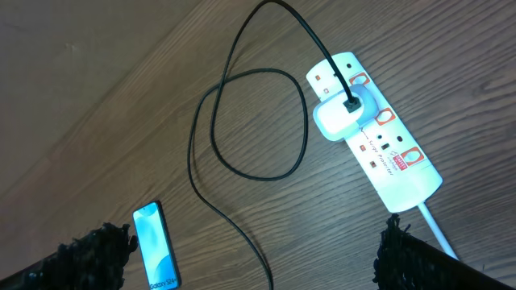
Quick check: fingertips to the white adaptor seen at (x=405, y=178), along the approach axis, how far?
roughly 17.7 cm

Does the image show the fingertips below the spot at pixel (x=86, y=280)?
no

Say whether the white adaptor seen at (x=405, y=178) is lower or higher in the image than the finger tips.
higher

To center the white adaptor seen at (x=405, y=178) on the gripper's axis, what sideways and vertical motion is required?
right 16.6 cm and down 8.4 cm

